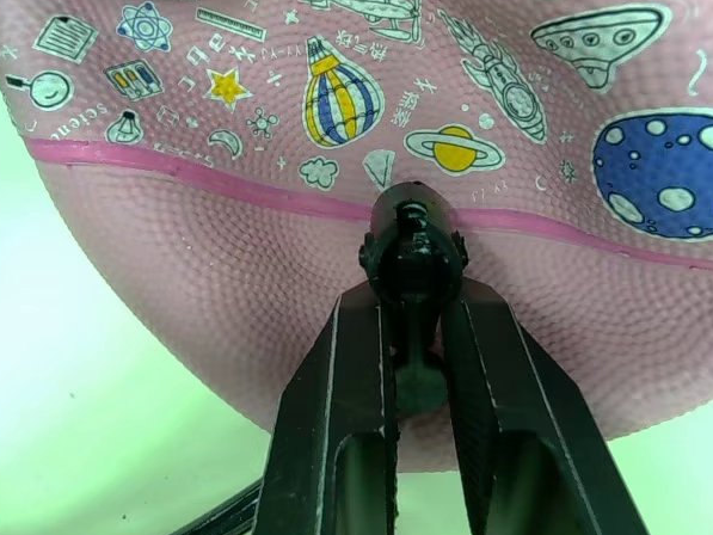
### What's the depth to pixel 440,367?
approximately 9 cm

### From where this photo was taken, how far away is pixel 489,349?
approximately 7 cm

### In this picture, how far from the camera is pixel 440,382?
approximately 9 cm

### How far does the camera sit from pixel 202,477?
approximately 14 cm

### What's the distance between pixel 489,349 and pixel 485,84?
approximately 5 cm

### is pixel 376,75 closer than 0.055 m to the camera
no

